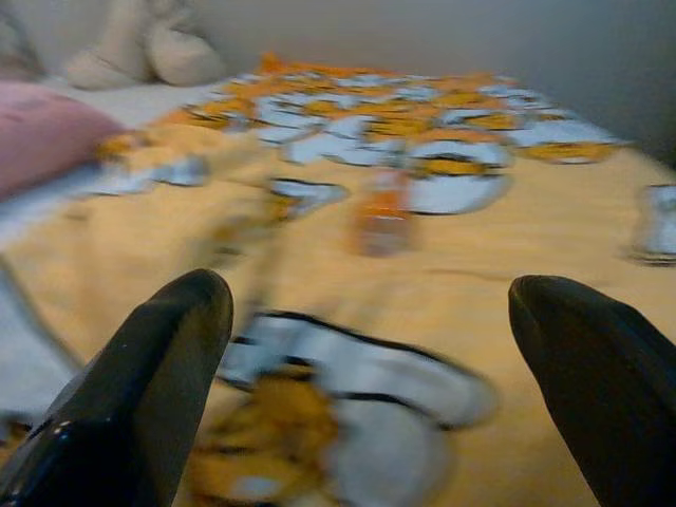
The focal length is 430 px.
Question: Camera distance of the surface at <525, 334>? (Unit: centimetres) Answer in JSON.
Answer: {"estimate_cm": 9.9}

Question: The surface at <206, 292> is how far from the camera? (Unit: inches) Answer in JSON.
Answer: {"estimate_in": 3.6}

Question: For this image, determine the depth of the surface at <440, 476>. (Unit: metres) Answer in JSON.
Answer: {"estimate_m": 0.306}

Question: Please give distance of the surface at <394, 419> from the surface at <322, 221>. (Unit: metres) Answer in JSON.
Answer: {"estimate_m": 0.220}

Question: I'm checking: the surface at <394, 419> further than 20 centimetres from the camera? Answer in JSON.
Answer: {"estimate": true}

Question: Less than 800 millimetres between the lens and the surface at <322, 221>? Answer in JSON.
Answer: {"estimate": true}

